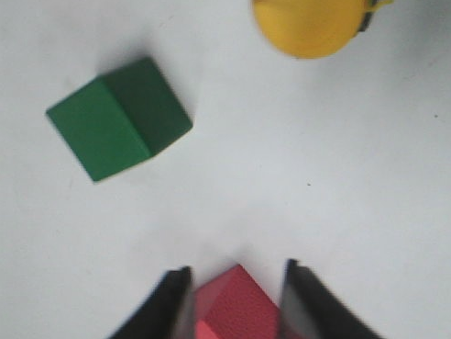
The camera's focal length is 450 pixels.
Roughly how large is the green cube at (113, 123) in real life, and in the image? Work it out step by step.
Actual span ≈ 6.2 cm
Endpoints: (73, 150), (169, 88)
Apparent span = sqrt((169 - 73)^2 + (150 - 88)^2) = 114 px
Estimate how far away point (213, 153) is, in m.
0.270
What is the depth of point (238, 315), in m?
0.270
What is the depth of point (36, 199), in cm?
36.0
